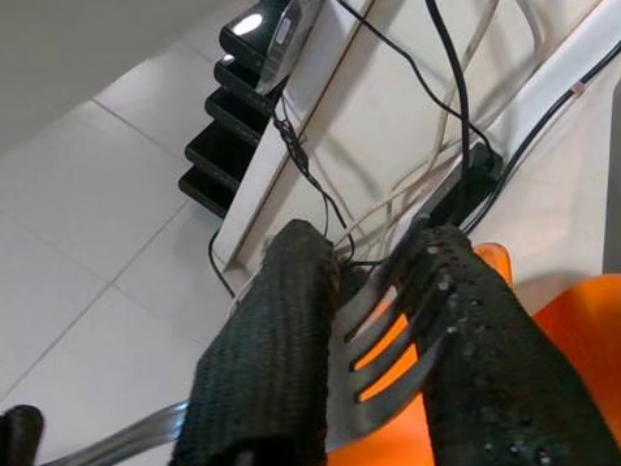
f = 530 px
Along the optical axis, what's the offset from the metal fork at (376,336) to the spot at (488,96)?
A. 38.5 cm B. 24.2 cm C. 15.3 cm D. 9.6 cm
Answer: A.
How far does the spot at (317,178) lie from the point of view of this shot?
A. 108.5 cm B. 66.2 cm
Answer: B.
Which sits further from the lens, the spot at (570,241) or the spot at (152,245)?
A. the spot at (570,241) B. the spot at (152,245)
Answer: B.
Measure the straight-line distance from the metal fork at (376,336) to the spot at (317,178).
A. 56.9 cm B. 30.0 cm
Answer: A.
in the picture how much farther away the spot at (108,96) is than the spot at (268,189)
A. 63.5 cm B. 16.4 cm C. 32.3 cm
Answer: C.
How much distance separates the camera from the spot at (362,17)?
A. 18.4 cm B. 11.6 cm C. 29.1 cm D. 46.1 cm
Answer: D.
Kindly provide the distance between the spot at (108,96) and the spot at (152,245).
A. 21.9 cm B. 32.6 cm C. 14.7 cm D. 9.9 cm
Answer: B.
